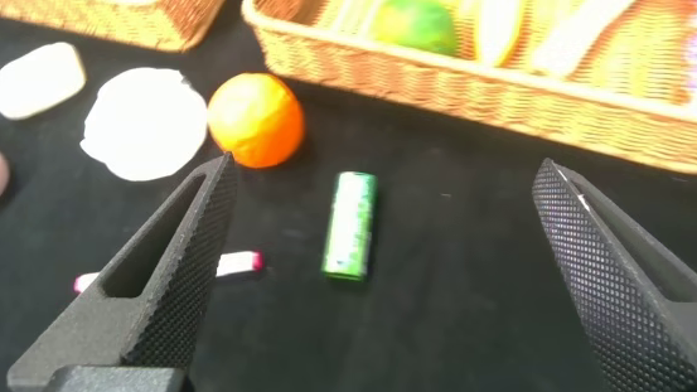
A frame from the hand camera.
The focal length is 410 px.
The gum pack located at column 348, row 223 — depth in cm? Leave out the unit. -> 31.0
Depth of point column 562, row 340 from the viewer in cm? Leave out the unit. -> 27.5
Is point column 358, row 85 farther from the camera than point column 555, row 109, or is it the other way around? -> point column 358, row 85
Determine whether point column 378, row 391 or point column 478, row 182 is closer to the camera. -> point column 378, row 391
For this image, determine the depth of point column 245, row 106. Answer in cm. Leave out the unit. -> 30.6
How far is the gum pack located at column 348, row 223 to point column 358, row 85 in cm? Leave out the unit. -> 13.3
